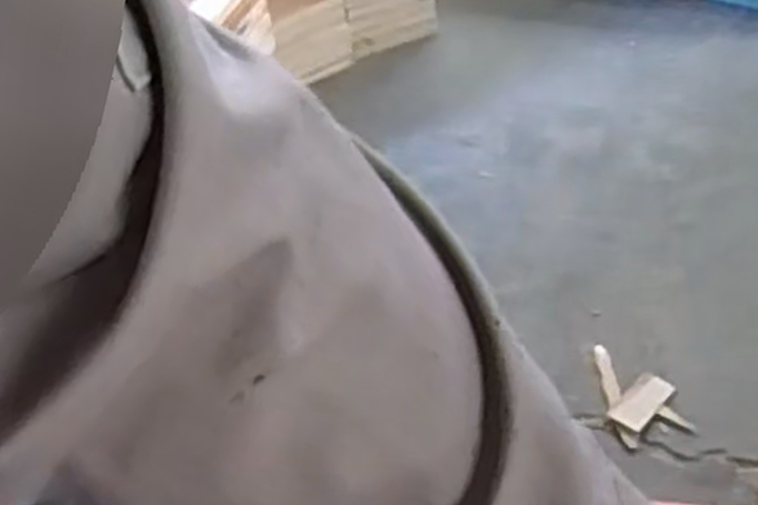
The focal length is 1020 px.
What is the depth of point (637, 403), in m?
0.666
